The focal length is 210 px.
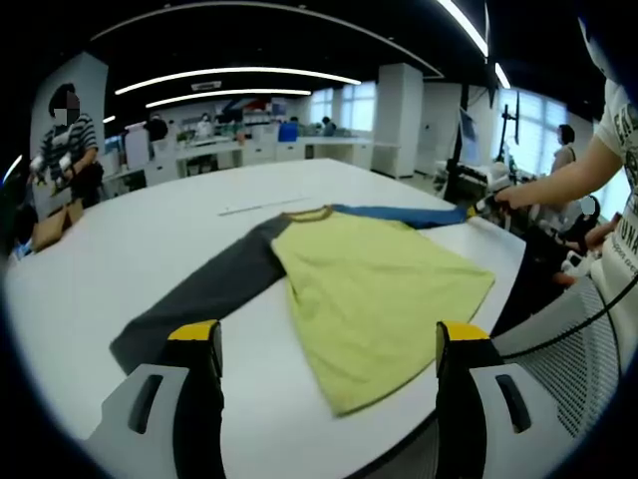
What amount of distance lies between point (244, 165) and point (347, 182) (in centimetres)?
188.1

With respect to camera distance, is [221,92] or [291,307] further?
[221,92]

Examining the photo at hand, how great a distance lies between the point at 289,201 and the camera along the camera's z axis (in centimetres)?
60.9

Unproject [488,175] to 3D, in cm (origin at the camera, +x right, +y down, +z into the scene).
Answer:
(45.1, -17.1, 44.6)

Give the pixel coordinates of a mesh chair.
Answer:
(568, 349)

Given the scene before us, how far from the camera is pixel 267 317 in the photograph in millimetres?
249

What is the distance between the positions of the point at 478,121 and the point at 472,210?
4.299 metres

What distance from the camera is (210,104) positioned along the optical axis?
14.009 ft

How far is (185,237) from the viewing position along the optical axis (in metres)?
0.407

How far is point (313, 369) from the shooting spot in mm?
190

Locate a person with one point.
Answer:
[65, 150]

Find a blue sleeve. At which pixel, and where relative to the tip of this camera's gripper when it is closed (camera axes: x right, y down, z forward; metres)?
(404, 213), offset (0.209, -0.113, 0.417)

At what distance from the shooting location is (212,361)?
2.83 inches

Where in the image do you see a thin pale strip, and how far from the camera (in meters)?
(254,208), 0.556 meters

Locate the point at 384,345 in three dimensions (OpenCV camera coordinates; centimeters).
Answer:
(6.6, 12.7, 21.7)

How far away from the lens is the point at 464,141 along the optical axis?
2.308 feet

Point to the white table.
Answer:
(120, 249)

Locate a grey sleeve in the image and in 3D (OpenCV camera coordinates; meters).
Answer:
(214,289), at (-0.171, 0.081, 0.280)

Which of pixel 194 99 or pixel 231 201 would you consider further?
pixel 194 99

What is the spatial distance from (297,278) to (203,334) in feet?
0.749

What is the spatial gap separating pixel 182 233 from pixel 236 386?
0.398 meters

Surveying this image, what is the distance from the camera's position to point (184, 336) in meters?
0.078
